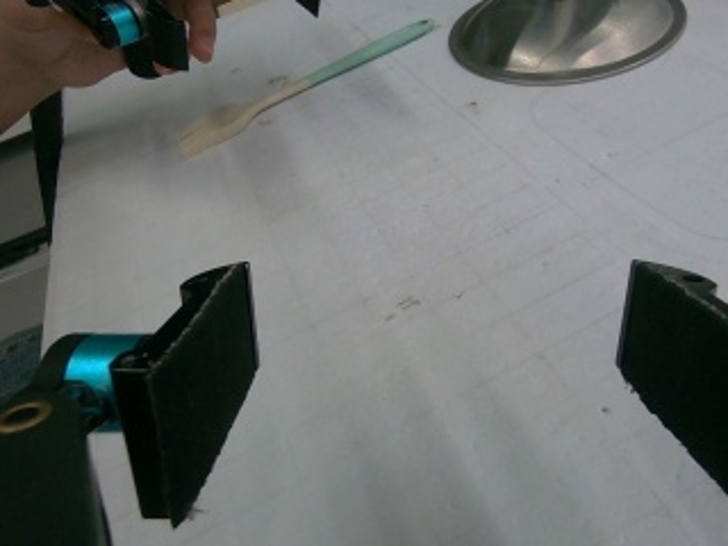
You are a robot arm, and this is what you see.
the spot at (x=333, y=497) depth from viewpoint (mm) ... 162
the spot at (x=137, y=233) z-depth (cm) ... 29
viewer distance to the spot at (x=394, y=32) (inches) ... 15
